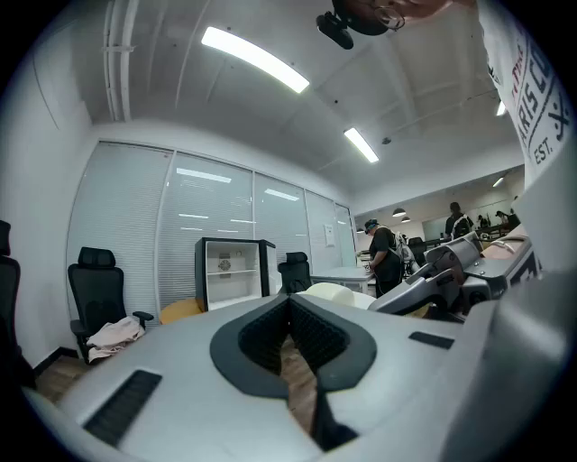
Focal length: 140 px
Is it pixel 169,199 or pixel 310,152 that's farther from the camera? pixel 310,152
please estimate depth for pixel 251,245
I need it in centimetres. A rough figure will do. 96
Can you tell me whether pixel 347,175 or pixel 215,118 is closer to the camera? pixel 215,118
